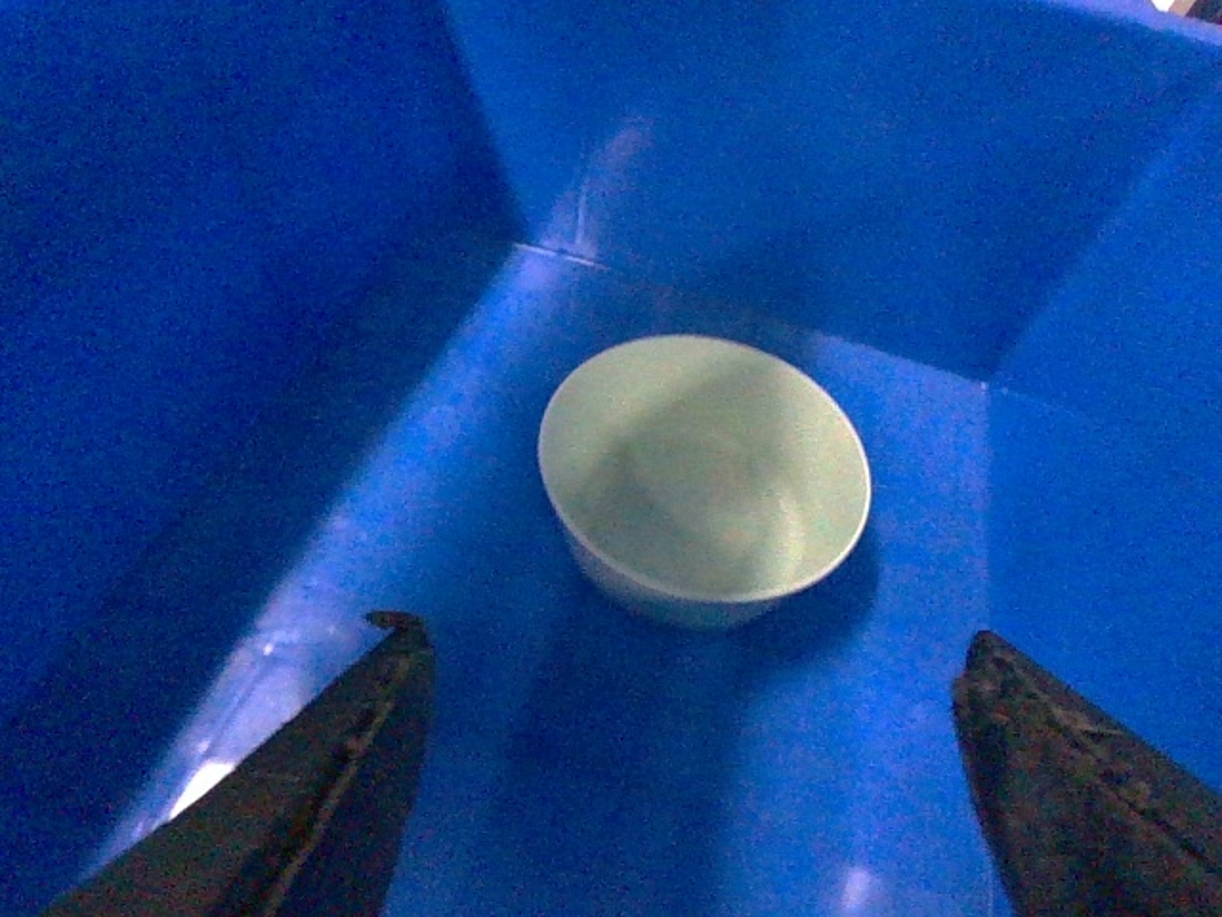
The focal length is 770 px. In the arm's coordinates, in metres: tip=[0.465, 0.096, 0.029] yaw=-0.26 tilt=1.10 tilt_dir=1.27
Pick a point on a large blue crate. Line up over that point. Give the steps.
Large blue crate: pixel (230, 289)
Going straight down, the gripper lands at: (619, 826)
Offset right in the picture ~ -0.147 m
Offset up in the picture ~ 0.166 m
Picture right, in the arm's axes = (cos(yaw), sin(yaw)) = (cos(-0.26), sin(-0.26)) = (0.966, -0.257)
Picture up, in the arm's axes = (-sin(yaw), cos(yaw)) = (0.257, 0.966)
Move = offset right * picture right + offset up * picture up = -0.147 * (0.966, -0.257) + 0.166 * (0.257, 0.966) = (-0.099, 0.198) m
Goal = tip + move = (0.465, 0.096) + (-0.099, 0.198) = (0.366, 0.294) m
Length of the move = sqrt((-0.099)**2 + 0.198**2) = 0.221 m
Already lined up (within 0.02 m)? 0.221 >= 0.02, so no
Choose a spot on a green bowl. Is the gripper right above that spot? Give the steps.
Green bowl: pixel (705, 478)
Going straight down, the gripper lands at: (619, 826)
Offset right in the picture ~ 0.034 m
Offset up in the picture ~ 0.135 m
Picture right, in the arm's axes = (cos(yaw), sin(yaw)) = (cos(-0.26), sin(-0.26)) = (0.966, -0.257)
Picture up, in the arm's axes = (-sin(yaw), cos(yaw)) = (0.257, 0.966)
Move = offset right * picture right + offset up * picture up = 0.034 * (0.966, -0.257) + 0.135 * (0.257, 0.966) = (0.068, 0.122) m
Goal = tip + move = (0.465, 0.096) + (0.068, 0.122) = (0.533, 0.218) m
Length of the move = sqrt(0.068**2 + 0.122**2) = 0.140 m
Lined up (within 0.02 m)? 0.140 >= 0.02, so no
